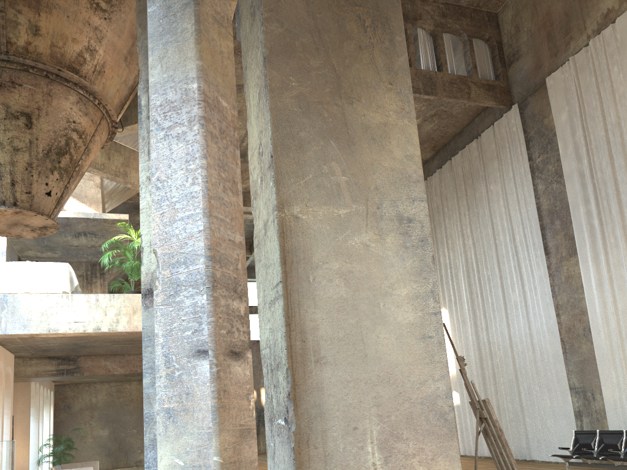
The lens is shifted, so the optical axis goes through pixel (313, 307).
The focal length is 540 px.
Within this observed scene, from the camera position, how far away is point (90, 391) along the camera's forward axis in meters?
24.2

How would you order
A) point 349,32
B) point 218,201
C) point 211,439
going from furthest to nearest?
1. point 349,32
2. point 218,201
3. point 211,439

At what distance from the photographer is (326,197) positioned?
11.4 ft

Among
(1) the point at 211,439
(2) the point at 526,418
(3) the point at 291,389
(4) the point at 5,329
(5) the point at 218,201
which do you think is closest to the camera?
(1) the point at 211,439

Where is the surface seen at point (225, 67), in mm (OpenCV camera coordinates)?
(-447, -1221, 2736)

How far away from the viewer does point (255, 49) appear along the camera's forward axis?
378cm

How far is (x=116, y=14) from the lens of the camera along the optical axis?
213 inches

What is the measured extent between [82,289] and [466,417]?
15737 millimetres

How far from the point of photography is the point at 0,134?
4.97m

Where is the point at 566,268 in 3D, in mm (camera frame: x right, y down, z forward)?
(5679, -884, 12069)

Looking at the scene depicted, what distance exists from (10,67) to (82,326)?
5.54 meters

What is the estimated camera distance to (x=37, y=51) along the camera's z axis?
495cm

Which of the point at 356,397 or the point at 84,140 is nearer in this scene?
the point at 356,397

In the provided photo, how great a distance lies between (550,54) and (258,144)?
11513 millimetres

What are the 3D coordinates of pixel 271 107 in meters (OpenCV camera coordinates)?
(-0.27, -1.30, 3.48)

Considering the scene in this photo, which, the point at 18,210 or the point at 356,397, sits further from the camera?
the point at 18,210

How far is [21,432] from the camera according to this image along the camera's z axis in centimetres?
1684

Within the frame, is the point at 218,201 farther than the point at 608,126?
No

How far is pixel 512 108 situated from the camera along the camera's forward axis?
1345 cm

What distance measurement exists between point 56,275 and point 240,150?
7.39 m

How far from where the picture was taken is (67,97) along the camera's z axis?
522cm

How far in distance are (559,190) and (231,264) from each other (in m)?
11.7

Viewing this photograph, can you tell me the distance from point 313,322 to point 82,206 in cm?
1054
